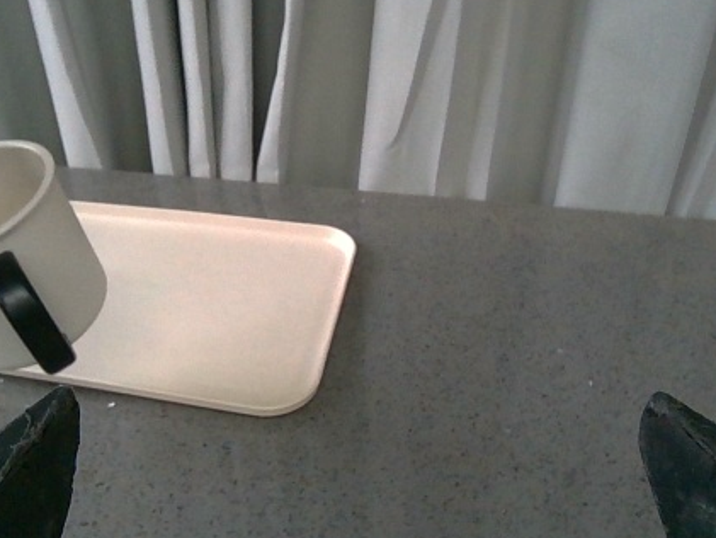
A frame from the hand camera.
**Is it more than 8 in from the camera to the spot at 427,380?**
Yes

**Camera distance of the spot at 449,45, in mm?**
Approximately 574 mm.

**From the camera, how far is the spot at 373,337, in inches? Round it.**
Close to 19 in.

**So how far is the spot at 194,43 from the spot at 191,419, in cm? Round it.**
Straight line: 36 cm.

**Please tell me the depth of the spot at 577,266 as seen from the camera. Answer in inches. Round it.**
About 23 in from the camera.

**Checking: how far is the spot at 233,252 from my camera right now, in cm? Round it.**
I'd say 58 cm.

